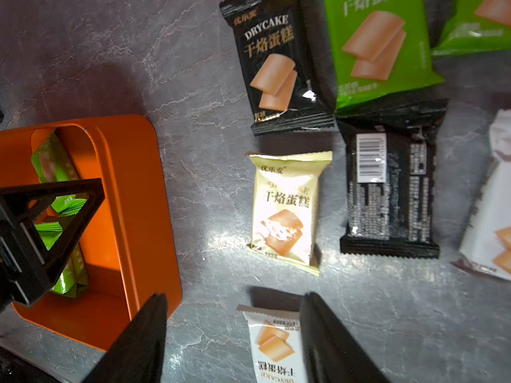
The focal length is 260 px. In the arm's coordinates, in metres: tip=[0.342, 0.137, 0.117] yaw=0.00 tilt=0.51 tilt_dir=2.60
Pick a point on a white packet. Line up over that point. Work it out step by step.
White packet: at (271, 349)
Where the gripper would land: (290, 217)
Gap right in the image ~ -0.009 m
Gap up in the image ~ -0.107 m
Image right, in the arm's axes = (cos(yaw), sin(yaw)) = (cos(0.00), sin(0.00)) = (1.000, 0.000)
Image up, in the arm's axes = (-sin(yaw), cos(yaw)) = (0.000, 1.000)
Move = gap right * image right + gap up * image up = -0.009 * (1.000, 0.000) + (-0.107) * (0.000, 1.000) = (-0.009, -0.107) m
Target = tip + move = (0.342, 0.137) + (-0.009, -0.107) = (0.333, 0.030) m
Length of the move = sqrt((-0.009)**2 + (-0.107)**2) = 0.107 m
Lined up to begin with (within 0.02 m)? 0.107 >= 0.02, so no
